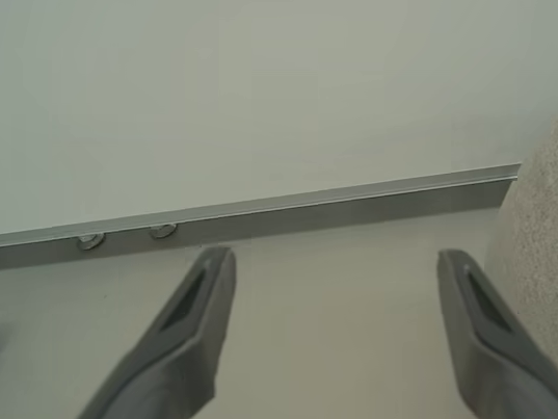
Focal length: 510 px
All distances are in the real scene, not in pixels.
### Give me the direct distance from the spot at column 57, row 333 to the spot at column 159, row 398. No need to be exact.
61 centimetres

### Estimate the true distance between the spot at column 45, row 255 and the spot at column 131, row 67. No need to be exact.
37 centimetres

### Depth reading at the spot at column 131, row 67? No need to be exact.
50 centimetres

### Estimate how far from the lens the spot at column 478, row 110 is. No need to be exact.
50 centimetres

### For this image, determine the depth of the spot at column 57, row 333. No need to be exact.
62 centimetres

